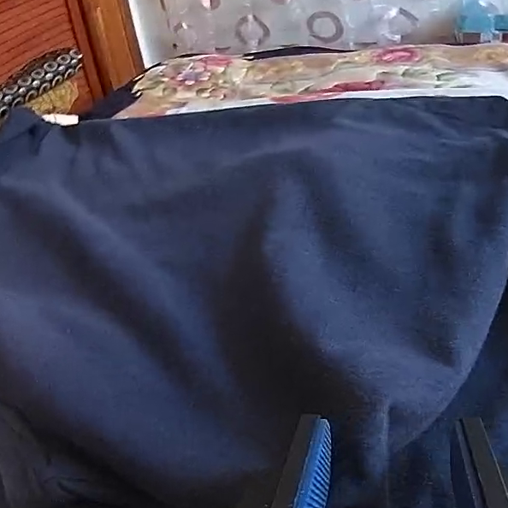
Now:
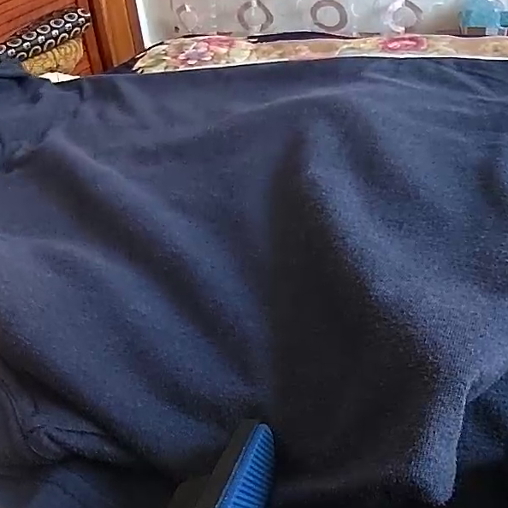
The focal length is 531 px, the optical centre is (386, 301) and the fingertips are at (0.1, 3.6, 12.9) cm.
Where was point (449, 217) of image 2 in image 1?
[399, 278]
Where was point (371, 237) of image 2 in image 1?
[326, 299]
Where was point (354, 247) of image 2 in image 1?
[310, 309]
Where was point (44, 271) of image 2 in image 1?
[50, 332]
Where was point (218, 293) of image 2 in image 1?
[197, 354]
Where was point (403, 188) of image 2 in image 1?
[358, 250]
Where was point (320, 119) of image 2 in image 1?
[289, 176]
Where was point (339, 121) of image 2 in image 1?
[307, 179]
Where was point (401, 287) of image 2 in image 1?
[348, 348]
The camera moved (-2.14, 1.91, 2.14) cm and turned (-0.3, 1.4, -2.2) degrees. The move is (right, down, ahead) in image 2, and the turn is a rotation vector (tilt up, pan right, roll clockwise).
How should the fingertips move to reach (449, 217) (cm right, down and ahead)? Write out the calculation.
Same point in image 1: (399, 278)
Lens distortion: small
With the camera's turn undone = (399, 278) rotated by (0.3, -1.4, 2.2) degrees = (387, 275)
Disparity in x = 387 − 449 = -62 px
Pixels from centre = 387 − 386 = 1 px
Depth = (focal length × move right − pixels from centre × move ahead) ÷ disparity = (531 × (-2.14) − 1 × 2.14) ÷ (-62) = (-1136.34 − 2.14) ÷ (-62) = -1138.48 ÷ (-62) = 18.4 cm
Right of the camera = (x − centre x) × depth ÷ focal length = (449 − 386) × 18.4 ÷ 531 = 2.2 cm
Down from the camera = (y − centre y) × depth ÷ focal length = (217 − 301) × 18.4 ÷ 531 = -2.9 cm
Offset = (right, down, depth) − fingertips = (2.2, -2.9, 18.4) − (0.1, 3.6, 12.9) = (2.1, -6.5, 5.5) cm
Between the fingers? no
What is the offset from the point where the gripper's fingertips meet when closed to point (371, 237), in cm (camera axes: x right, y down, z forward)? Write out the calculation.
Same point in image 1: (326, 299)
Lens distortion: small
With the camera's turn undone = (326, 299) rotated by (0.3, -1.4, 2.2) degrees = (313, 294)
Disparity in x = 313 − 371 = -58 px
Pixels from centre = 313 − 386 = -73 px
Depth = (focal length × move right − pixels from centre × move ahead) ÷ disparity = (531 × (-2.14) − (-73) × 2.14) ÷ (-58) = (-1136.34 − (-156.22)) ÷ (-58) = -980.12 ÷ (-58) = 16.9 cm
Right of the camera = (x − centre x) × depth ÷ focal length = (371 − 386) × 16.9 ÷ 531 = -0.5 cm
Down from the camera = (y − centre y) × depth ÷ focal length = (237 − 301) × 16.9 ÷ 531 = -2.0 cm
Offset = (right, down, depth) − fingertips = (-0.5, -2.0, 16.9) − (0.1, 3.6, 12.9) = (-0.6, -5.6, 4.0) cm
Between the fingers? no
